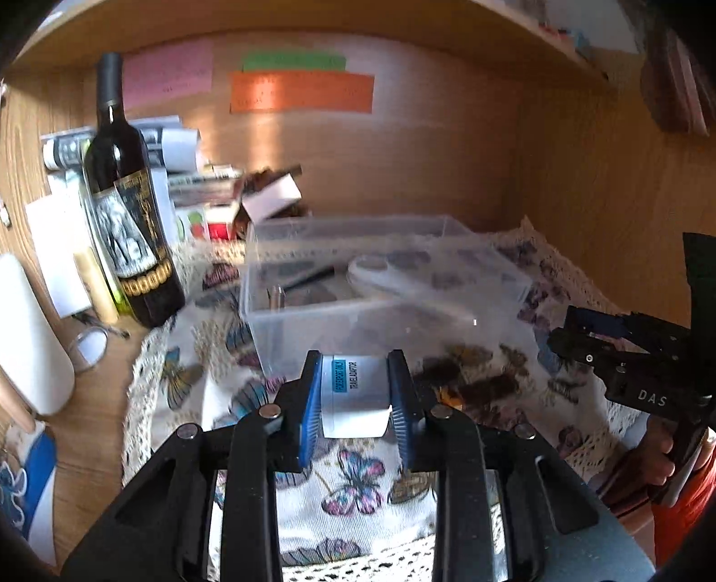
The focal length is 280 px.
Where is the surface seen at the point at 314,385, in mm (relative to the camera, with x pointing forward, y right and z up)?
(94, -15, -34)

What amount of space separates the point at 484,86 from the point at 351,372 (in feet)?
1.704

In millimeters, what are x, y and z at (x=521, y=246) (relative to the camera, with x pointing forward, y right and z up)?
(453, 306, 83)

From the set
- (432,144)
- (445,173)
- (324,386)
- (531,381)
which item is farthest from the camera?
(445,173)

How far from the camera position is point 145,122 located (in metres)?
0.176

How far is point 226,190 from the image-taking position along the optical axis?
0.893ft

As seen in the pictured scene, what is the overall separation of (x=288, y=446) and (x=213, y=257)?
295mm

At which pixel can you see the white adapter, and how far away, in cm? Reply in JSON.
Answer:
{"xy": [354, 395], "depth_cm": 10.5}

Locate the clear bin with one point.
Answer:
(379, 286)

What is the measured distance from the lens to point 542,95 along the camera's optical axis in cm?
33.4

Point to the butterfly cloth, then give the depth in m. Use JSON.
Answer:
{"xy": [351, 484], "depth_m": 0.149}

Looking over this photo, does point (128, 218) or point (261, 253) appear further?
point (261, 253)

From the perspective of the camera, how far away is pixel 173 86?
0.241m

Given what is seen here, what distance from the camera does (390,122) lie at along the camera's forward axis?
0.373m

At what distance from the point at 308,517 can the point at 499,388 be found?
0.191 meters

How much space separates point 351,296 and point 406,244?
0.154m

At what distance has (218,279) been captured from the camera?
11.80 inches

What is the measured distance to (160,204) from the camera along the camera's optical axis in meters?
0.228

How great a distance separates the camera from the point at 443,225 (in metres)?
0.356

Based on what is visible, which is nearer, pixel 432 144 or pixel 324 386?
pixel 324 386
